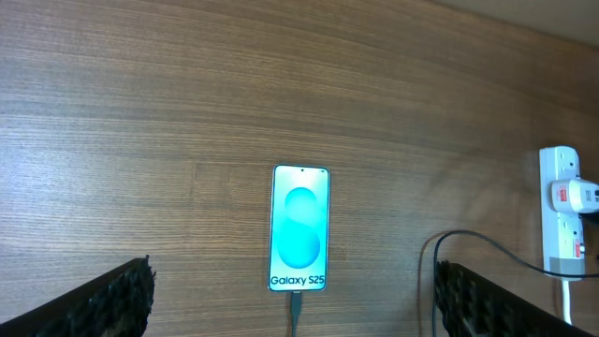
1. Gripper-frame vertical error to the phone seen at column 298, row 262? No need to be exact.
Down: 18 cm
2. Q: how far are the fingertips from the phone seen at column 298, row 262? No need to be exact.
Roughly 27 cm
